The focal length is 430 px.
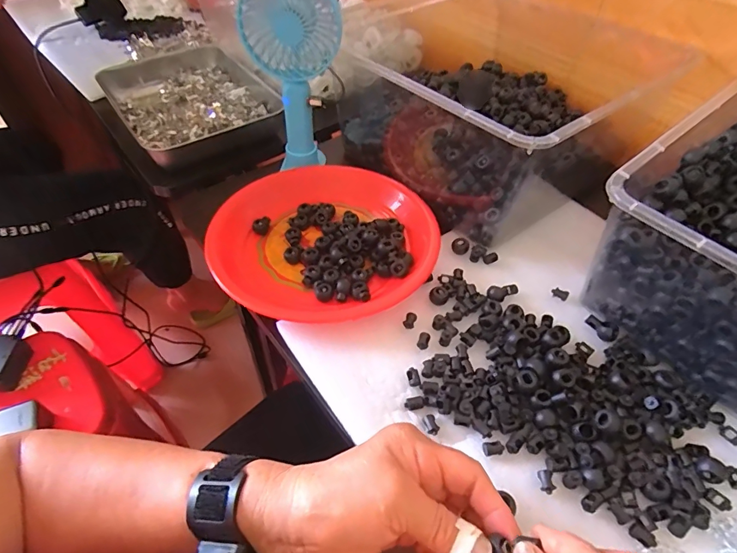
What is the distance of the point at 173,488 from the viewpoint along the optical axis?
0.879 ft

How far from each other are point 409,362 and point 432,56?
0.576 m

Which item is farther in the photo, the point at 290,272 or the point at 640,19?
the point at 640,19

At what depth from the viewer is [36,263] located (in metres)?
0.722

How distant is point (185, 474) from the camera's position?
0.900 ft

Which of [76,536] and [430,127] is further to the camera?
[430,127]

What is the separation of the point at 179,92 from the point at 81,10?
1.081 ft

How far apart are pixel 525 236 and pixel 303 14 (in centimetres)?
31.7

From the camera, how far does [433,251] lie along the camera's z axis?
0.412 metres

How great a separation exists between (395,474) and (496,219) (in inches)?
10.74

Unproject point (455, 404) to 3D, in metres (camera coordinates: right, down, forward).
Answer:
(0.066, 0.099, 0.337)

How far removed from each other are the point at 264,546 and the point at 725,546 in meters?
0.293

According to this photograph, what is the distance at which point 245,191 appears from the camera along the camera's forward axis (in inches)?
18.72

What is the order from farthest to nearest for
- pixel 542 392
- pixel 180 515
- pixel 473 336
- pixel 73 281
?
pixel 73 281 → pixel 473 336 → pixel 542 392 → pixel 180 515

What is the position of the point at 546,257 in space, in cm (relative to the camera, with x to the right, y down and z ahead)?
(18.2, -1.9, 45.5)

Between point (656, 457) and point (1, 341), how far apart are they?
33.35 inches

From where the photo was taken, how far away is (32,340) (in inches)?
27.70

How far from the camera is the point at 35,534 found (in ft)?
0.871

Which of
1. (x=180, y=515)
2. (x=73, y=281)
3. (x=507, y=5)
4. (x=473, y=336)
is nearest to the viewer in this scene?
(x=180, y=515)

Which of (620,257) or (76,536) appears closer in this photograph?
(76,536)

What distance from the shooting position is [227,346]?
118.2cm

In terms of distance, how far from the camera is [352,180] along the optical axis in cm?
50.4

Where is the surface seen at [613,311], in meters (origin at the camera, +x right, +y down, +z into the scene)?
(0.215, 0.031, 0.393)
